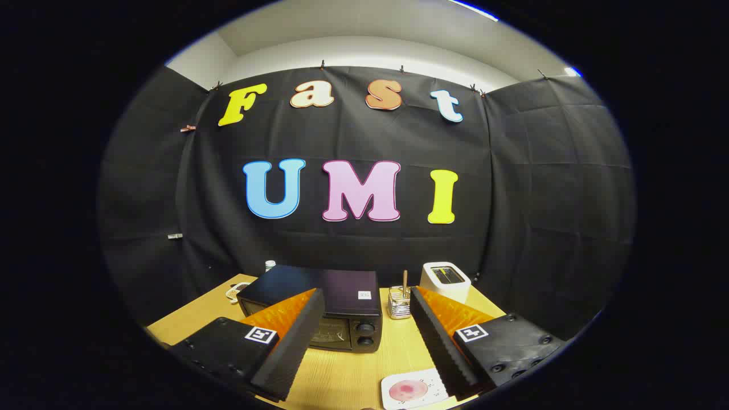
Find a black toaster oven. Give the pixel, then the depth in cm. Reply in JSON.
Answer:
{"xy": [336, 302], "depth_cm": 34.5}

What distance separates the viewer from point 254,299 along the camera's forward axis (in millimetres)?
308

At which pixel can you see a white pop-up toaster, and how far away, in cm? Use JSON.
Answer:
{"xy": [446, 281], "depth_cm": 49.3}

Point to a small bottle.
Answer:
[270,265]

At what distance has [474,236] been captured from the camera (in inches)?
37.20

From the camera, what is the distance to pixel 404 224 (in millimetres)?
884

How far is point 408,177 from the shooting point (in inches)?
34.40

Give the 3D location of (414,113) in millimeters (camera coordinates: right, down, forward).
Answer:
(249, -620, 860)

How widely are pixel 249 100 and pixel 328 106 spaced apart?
514mm

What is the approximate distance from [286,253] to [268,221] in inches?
7.65

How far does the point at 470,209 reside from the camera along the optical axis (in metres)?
0.932

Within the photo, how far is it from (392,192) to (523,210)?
30.13 inches

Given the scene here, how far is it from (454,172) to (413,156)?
25.3 cm

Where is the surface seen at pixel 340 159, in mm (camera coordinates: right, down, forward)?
(-134, -283, 826)

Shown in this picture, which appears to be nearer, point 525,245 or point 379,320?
point 379,320

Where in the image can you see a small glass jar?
(399, 303)

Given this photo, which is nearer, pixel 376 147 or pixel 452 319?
pixel 452 319

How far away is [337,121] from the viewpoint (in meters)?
0.805

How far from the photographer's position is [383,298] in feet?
2.172

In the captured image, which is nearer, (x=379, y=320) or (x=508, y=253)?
(x=379, y=320)

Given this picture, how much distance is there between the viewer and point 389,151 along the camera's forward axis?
853mm

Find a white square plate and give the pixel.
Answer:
[393,398]

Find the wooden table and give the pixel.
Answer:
[359,364]
